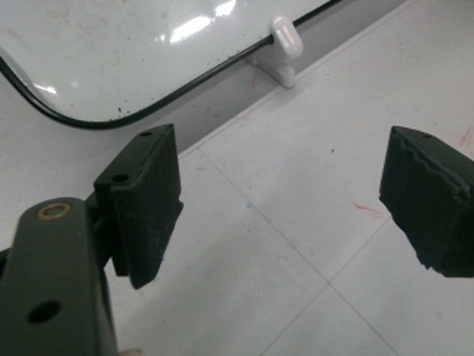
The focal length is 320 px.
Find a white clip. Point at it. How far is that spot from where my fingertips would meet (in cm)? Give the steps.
Where the fingertips would meet: at (276, 164), depth ~ 10.8 cm
White clip: at (274, 55), depth ~ 17.8 cm
Forward = object depth - fingertip depth = 17.8 - 10.8 = 7.0 cm
Right of the fingertips ~ 0.2 cm
Down from the fingertips ~ -6.3 cm
Straight-line distance = sqrt(forward**2 + right**2 + down**2) = sqrt(7.0**2 + 0.2**2 + (-6.3)**2) = 9.4 cm
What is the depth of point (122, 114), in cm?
13.6
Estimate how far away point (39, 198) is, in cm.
15.0
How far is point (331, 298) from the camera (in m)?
0.14
